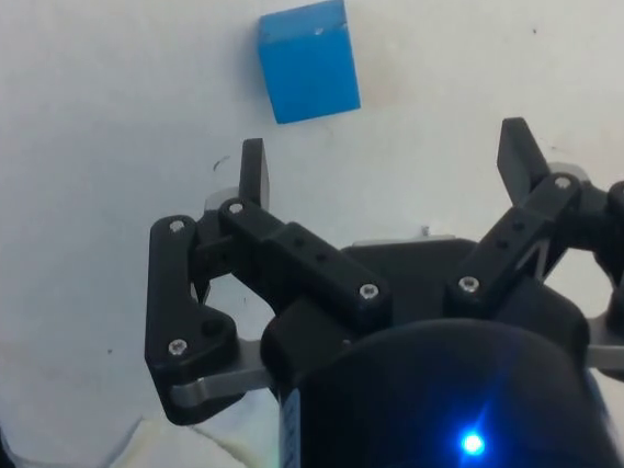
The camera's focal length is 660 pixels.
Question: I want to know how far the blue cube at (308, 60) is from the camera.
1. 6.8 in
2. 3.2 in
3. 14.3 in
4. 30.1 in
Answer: 3.

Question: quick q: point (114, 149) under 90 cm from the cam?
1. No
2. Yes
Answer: 2.

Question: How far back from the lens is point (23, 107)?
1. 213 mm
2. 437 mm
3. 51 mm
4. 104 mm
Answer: 2.

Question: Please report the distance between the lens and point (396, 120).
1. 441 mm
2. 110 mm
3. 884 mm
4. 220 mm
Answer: 1.

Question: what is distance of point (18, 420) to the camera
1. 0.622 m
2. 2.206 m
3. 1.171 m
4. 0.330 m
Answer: 1.

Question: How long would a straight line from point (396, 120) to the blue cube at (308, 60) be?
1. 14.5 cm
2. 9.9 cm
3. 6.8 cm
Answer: 2.

